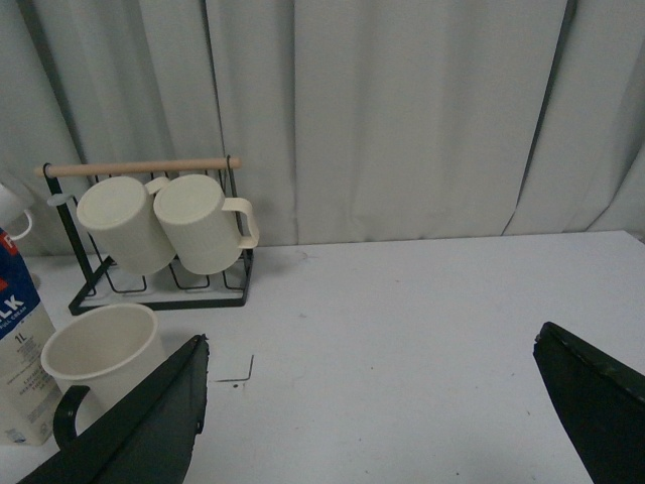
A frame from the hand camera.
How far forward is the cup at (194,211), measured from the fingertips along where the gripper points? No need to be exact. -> approximately 12 inches
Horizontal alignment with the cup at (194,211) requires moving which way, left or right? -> left
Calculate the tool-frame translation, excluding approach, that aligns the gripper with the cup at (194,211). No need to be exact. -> 6 inches left, then 4 inches down
